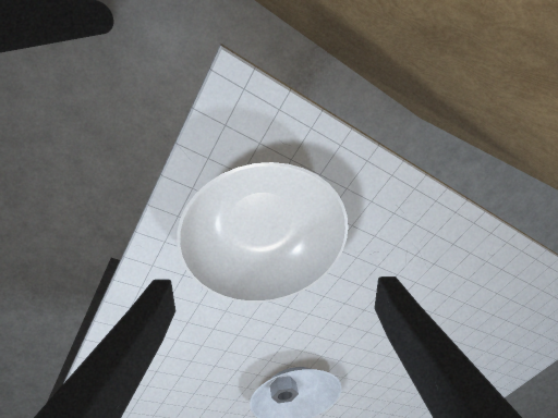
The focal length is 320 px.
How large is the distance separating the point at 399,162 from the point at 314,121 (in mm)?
111

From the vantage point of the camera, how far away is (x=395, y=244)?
1.374 feet

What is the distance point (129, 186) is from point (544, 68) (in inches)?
51.43

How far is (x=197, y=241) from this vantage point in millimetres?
342

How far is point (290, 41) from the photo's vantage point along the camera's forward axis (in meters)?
1.101

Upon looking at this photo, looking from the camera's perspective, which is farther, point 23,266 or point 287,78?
point 23,266

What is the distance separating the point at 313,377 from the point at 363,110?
1.025 m

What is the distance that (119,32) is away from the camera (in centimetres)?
101.1

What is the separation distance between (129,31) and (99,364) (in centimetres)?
118.7

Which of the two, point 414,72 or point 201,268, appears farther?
point 414,72

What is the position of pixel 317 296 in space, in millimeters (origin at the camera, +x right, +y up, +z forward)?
(53, -121, 447)

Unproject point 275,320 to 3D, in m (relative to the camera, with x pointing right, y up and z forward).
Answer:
(-0.005, -0.158, 0.458)

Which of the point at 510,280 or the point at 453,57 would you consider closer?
the point at 453,57

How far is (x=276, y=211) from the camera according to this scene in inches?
14.15

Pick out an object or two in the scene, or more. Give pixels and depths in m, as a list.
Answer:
- bowl (262,232): 0.371 m
- plate (308,400): 0.566 m
- nut (283,385): 0.511 m

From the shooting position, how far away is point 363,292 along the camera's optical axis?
1.498ft

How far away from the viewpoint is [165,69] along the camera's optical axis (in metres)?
1.084

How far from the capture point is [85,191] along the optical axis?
1.258 m
